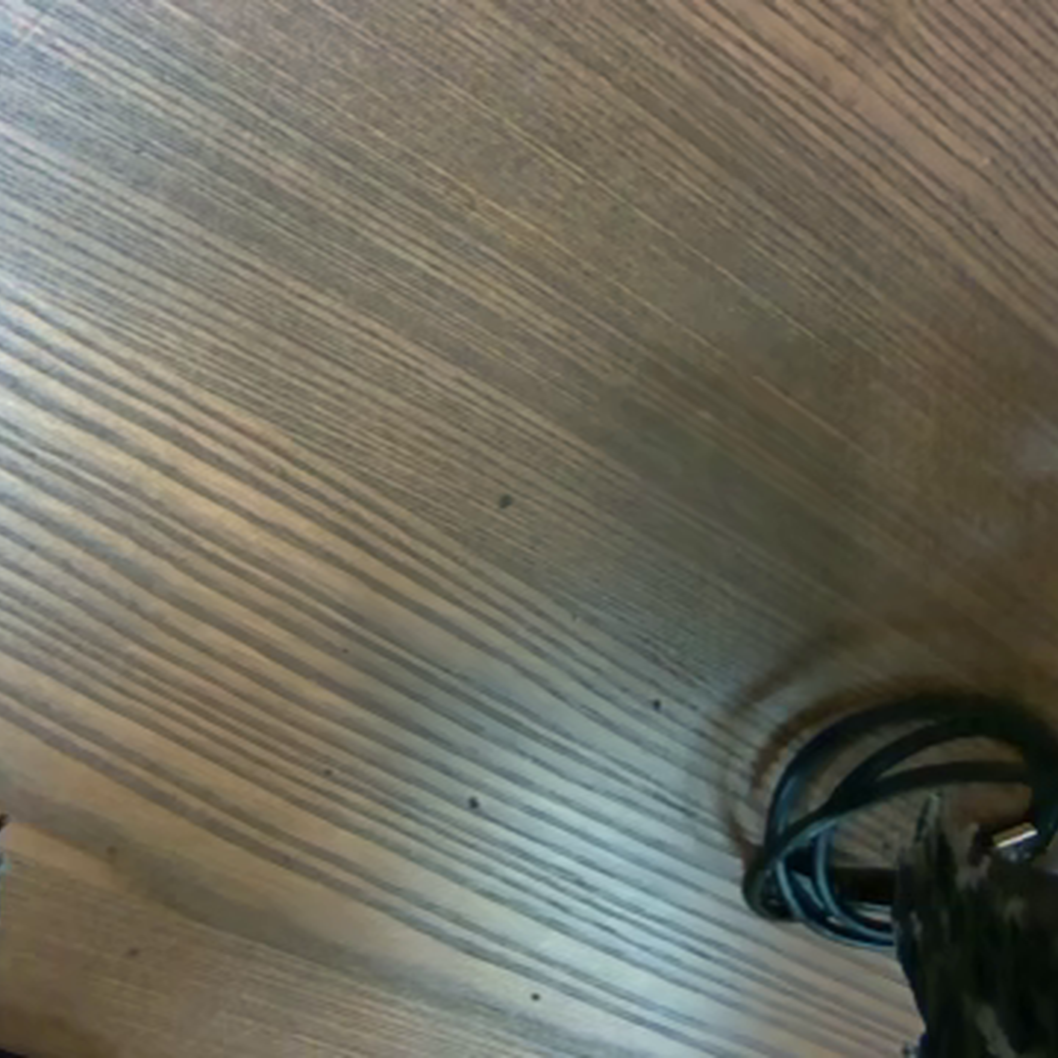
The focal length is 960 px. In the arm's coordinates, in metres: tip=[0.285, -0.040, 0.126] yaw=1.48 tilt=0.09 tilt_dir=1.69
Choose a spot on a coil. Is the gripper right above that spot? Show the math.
Coil: at (927, 800)
Where the gripper would land: (402, 421)
Gap right in the picture ≈ 0.159 m
Gap up in the picture ≈ -0.126 m
Picture right, in the arm's axes = (cos(yaw), sin(yaw)) = (cos(1.48), sin(1.48)) = (0.091, 0.996)
Picture up, in the arm's axes = (-sin(yaw), cos(yaw)) = (-0.996, 0.091)
Move = gap right · picture right + gap up · picture up = 0.159 · (0.091, 0.996) + (-0.126) · (-0.996, 0.091) = (0.140, 0.147) m
New position = tip + move = (0.285, -0.040) + (0.140, 0.147) = (0.425, 0.107) m
Length of the move = √(0.140² + 0.147²) = 0.203 m
Lined up (within 0.02 m)? 0.203 ≥ 0.02, so no
